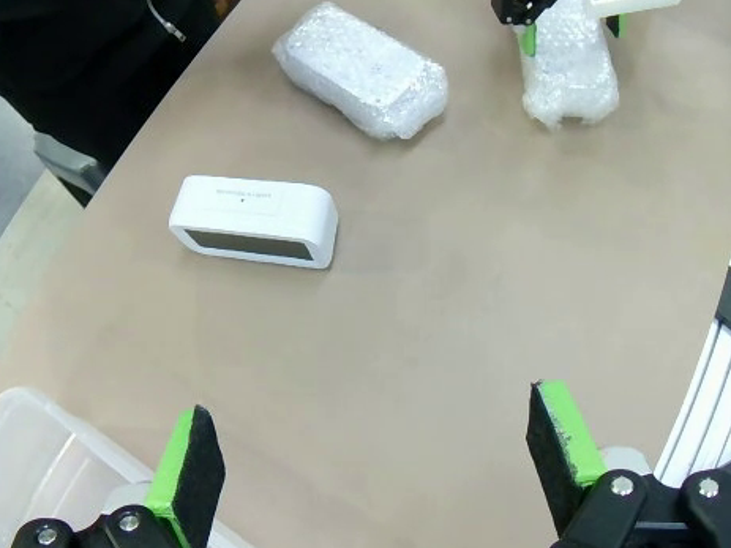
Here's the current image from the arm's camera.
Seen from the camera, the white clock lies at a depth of 45.1 centimetres.
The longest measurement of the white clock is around 13.9 centimetres.
